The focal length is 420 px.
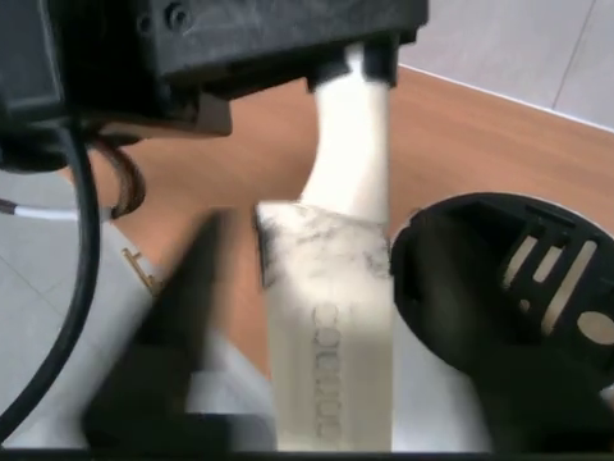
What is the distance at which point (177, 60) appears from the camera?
0.129 metres

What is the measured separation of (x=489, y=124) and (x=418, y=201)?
0.222m

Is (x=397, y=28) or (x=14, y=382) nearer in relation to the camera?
(x=397, y=28)

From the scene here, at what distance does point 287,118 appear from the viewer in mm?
792

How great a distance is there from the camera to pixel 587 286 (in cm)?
24.8

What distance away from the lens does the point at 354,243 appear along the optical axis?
0.469 feet

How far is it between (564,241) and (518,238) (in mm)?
27

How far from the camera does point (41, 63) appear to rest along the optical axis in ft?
0.360

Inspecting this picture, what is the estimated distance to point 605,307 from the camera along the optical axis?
0.238 meters

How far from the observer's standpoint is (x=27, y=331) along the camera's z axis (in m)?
1.046

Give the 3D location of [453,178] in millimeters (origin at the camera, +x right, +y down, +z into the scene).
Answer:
(216, -76, 621)

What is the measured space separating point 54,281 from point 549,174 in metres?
1.099

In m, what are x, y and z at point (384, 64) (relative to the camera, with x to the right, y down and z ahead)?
(0.026, -0.056, 0.141)

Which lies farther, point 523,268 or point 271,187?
point 271,187

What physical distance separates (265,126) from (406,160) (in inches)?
11.09

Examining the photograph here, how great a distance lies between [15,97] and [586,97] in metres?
0.723

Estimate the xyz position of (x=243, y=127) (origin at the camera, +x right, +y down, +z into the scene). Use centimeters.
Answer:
(-12.0, -19.3, 78.0)

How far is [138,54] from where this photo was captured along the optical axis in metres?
0.134

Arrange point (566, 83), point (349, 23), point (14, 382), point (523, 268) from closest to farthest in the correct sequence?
1. point (349, 23)
2. point (523, 268)
3. point (566, 83)
4. point (14, 382)

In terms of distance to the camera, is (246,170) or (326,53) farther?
(246,170)

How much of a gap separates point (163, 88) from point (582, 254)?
0.261 metres

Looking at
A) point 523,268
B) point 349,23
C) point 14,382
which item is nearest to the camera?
point 349,23

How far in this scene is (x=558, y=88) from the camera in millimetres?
641
